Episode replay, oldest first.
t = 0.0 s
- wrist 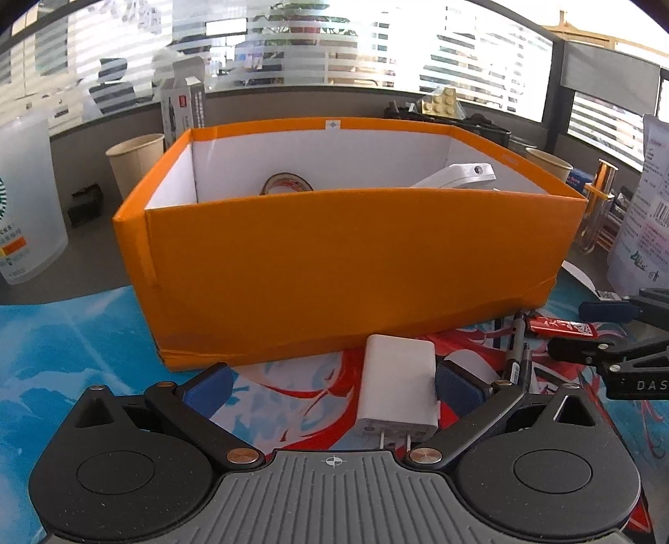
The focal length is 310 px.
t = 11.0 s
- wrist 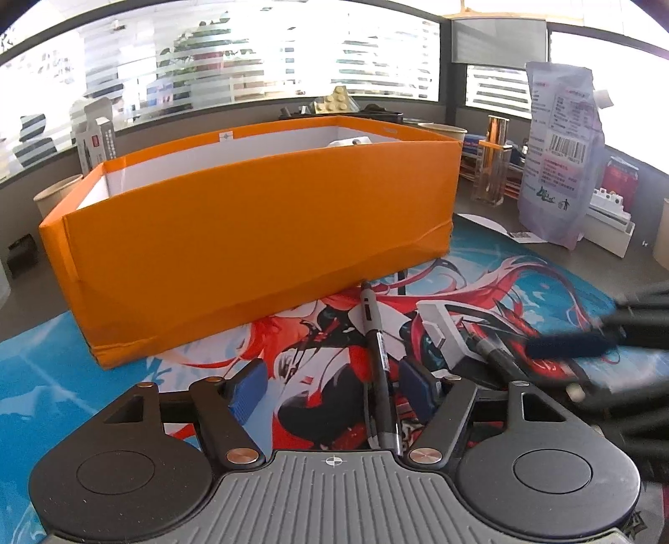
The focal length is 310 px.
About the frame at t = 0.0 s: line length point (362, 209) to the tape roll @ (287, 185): 8 inches.
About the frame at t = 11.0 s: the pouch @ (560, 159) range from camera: 10 inches.
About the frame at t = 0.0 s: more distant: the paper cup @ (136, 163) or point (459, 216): The paper cup @ (136, 163).
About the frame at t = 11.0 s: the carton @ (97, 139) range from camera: 11 inches.
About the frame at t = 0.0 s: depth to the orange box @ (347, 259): 6 inches.
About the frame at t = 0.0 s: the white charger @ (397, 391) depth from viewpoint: 6 inches.
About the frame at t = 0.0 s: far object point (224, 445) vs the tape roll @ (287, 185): The tape roll @ (287, 185).
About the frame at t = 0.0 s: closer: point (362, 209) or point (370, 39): Point (362, 209).
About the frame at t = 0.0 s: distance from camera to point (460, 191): 5 inches.
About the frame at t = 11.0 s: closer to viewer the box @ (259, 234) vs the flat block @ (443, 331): The box.
